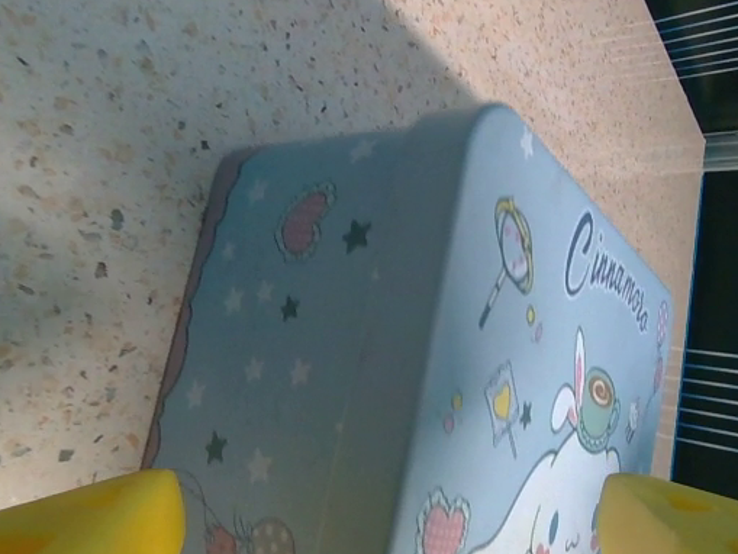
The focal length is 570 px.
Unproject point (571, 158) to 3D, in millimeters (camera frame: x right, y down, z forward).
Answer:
(121, -70, 336)

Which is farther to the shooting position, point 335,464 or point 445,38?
point 445,38

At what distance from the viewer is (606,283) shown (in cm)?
15.2

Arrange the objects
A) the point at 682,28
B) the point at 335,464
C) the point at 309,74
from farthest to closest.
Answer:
the point at 682,28, the point at 309,74, the point at 335,464

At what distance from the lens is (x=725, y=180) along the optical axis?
705 millimetres

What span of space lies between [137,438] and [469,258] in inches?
3.55

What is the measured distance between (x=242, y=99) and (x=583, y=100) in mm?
262

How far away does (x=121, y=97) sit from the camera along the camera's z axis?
126 millimetres

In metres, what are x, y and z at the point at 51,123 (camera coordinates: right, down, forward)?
(-0.064, -0.031, 0.116)

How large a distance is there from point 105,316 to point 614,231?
0.428 feet

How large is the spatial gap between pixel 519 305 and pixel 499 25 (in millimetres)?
191

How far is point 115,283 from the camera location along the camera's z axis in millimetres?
127

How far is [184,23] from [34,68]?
0.038 metres

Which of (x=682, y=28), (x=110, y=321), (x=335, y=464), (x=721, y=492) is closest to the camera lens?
(x=335, y=464)

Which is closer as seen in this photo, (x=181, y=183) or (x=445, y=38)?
(x=181, y=183)

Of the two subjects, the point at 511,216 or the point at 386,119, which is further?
the point at 386,119

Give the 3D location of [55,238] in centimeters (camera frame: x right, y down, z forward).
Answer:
(-6.4, -0.8, 11.7)

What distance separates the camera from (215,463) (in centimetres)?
11.6

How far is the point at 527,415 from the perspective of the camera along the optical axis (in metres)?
0.119

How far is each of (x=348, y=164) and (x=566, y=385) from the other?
0.074 metres

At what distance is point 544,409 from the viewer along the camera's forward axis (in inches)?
4.94

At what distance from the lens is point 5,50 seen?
0.356ft

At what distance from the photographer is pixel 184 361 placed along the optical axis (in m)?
0.133
